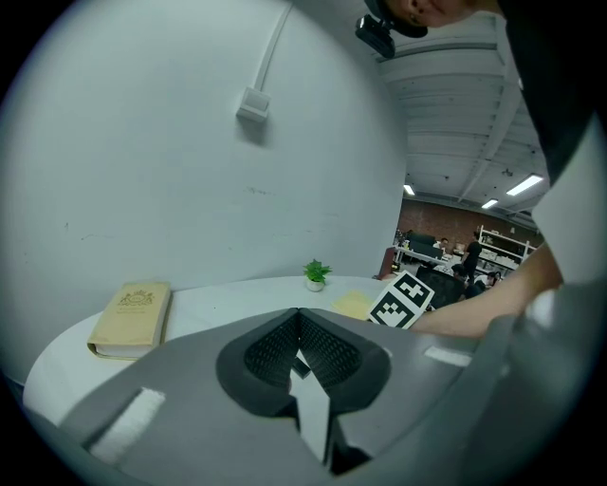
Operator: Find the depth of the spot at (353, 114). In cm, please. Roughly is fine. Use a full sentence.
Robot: The depth of the spot at (353, 114) is 63 centimetres.
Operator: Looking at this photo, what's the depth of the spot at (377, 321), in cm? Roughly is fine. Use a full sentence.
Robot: The camera is separated from the spot at (377, 321) by 19 centimetres.
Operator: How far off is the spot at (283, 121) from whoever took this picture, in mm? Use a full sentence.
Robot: Seen from the camera, the spot at (283, 121) lies at a depth of 418 millimetres.
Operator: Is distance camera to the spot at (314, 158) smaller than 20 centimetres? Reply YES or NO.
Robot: NO
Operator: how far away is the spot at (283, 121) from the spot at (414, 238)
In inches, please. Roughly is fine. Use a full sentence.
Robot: A string stretched from the spot at (414, 238) to the spot at (283, 121) would measure 156 inches.
